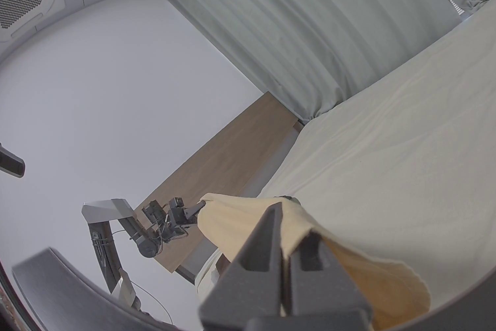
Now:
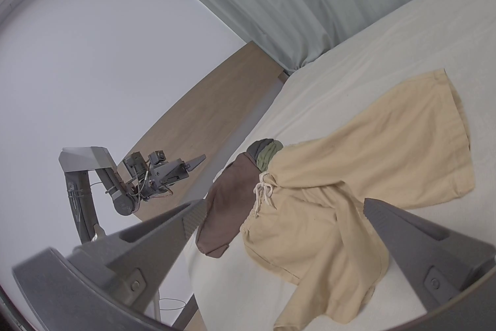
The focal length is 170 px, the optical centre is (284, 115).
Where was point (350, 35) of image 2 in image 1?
[361, 88]
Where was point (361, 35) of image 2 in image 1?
[372, 91]
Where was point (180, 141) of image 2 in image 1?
[199, 188]
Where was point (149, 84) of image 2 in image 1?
[171, 131]
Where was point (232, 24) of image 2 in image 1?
[250, 76]
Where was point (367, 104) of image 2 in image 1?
[378, 174]
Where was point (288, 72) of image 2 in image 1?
[303, 122]
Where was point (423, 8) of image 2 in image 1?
[430, 67]
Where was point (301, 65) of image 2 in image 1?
[315, 116]
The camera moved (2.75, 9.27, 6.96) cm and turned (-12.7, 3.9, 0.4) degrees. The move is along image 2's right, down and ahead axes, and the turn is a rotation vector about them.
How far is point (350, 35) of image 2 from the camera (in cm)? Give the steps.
In image 1: (361, 88)
Lens distortion: too large to triangulate
Depth by eye ≈ 104.8 cm
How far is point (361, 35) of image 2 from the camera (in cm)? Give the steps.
In image 1: (372, 91)
Lens distortion: too large to triangulate
Depth by eye ≈ 87.7 cm
